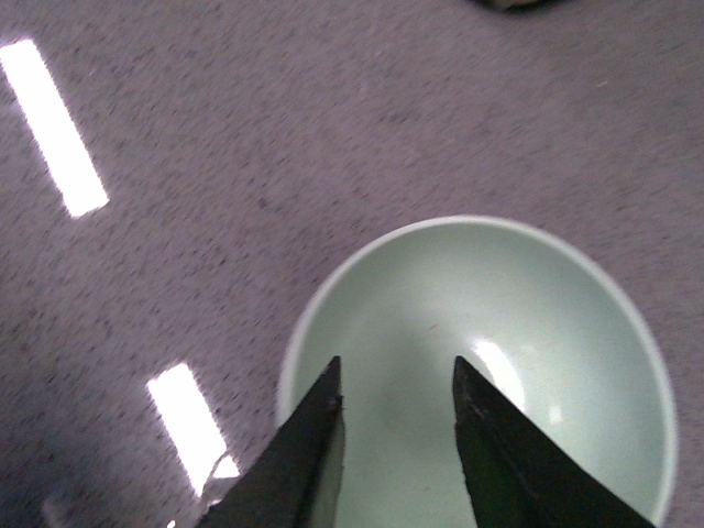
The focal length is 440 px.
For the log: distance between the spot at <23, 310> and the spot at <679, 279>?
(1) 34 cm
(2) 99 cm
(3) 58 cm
1
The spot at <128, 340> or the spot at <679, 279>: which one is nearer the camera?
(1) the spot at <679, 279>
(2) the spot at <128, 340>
2
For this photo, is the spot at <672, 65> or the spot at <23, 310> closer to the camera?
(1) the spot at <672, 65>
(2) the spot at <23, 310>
2
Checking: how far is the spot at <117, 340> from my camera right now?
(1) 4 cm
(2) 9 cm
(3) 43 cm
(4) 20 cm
4
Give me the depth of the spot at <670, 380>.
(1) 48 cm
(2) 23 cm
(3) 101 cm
2
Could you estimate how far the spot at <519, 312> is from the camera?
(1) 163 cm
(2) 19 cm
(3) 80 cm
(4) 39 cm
2
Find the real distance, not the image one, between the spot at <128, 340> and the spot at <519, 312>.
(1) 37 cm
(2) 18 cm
2
